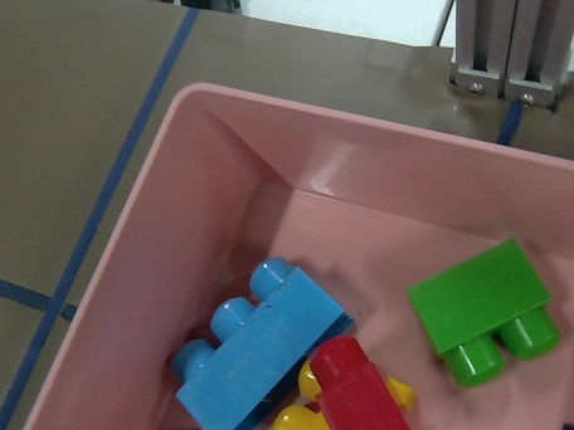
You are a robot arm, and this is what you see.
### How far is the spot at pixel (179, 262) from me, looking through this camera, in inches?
13.0in.

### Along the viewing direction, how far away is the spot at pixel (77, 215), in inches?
16.5in.

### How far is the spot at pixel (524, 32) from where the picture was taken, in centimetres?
29.4cm.

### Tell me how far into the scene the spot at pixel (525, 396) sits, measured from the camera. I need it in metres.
0.301m.

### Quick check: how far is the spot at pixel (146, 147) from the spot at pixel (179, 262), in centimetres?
12.3cm.

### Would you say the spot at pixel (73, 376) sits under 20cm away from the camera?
No.

